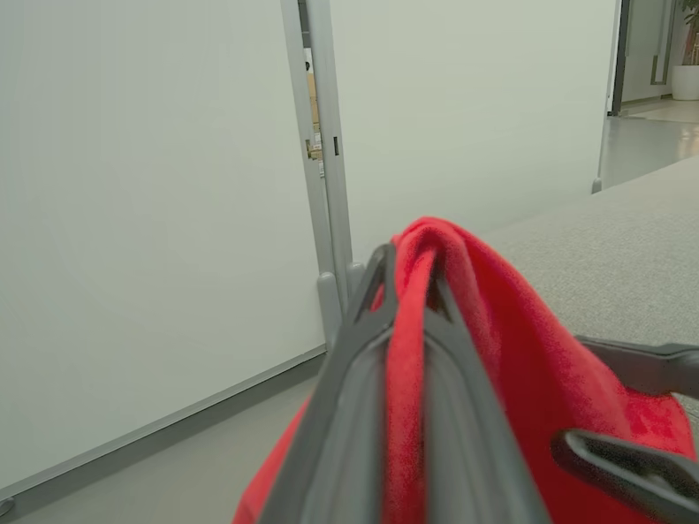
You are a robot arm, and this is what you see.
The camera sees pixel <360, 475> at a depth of 60 millimeters.
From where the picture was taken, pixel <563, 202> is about 1226 millimeters away.
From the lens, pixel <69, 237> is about 622 millimeters away.
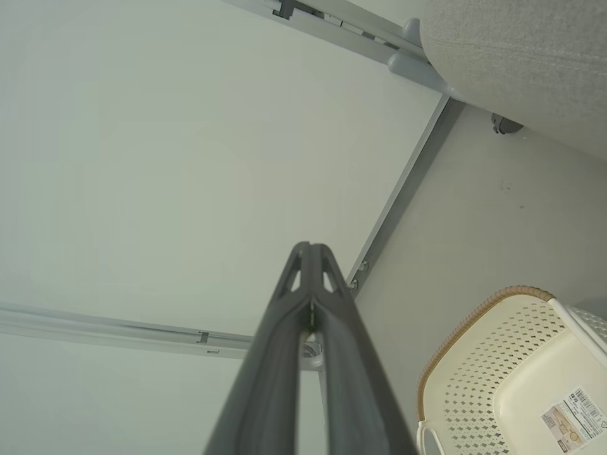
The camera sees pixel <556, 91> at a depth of 217 millimeters.
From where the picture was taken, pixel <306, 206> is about 850 millimeters away.
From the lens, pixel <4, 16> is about 549 millimeters away.
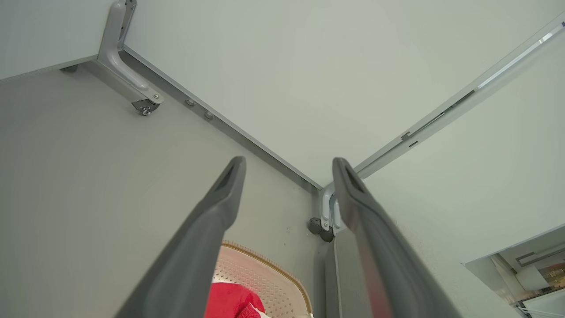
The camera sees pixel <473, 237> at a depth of 1058 millimeters.
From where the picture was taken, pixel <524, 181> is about 836 millimeters away.
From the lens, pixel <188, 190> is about 623 millimeters away.
